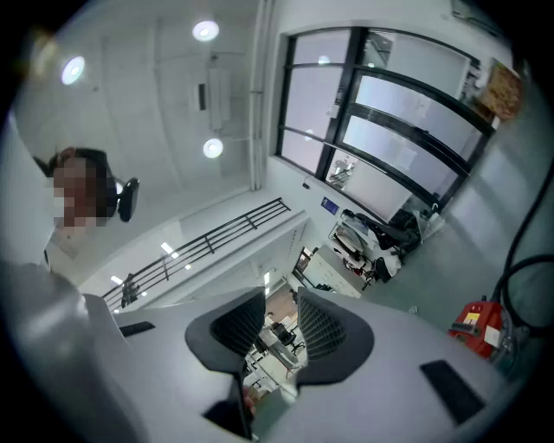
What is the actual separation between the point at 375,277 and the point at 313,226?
2109 millimetres

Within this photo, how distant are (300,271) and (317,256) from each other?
2.975 m

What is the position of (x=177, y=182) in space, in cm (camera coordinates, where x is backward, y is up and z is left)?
(-334.7, 128.7, 316.6)

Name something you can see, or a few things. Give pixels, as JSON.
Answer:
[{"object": "vacuum", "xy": [477, 329]}]

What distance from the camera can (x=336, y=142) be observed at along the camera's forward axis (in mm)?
2526

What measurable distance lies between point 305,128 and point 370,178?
6.709ft

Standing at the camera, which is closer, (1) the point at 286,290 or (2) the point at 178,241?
(2) the point at 178,241

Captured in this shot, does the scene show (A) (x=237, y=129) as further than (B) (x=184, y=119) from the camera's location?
Yes

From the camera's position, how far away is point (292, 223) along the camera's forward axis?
143.39 inches

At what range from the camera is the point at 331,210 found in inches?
120.31

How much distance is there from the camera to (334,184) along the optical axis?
3057 millimetres

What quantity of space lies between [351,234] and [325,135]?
2315mm

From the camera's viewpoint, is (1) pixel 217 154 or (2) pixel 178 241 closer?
(2) pixel 178 241

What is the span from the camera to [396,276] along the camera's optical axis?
1.702 m

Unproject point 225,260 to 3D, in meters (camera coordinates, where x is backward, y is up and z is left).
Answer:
(-2.813, -0.826, 1.236)

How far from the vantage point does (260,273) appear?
4.102 metres

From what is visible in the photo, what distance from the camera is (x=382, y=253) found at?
2.159 m

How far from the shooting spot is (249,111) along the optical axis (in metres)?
3.021
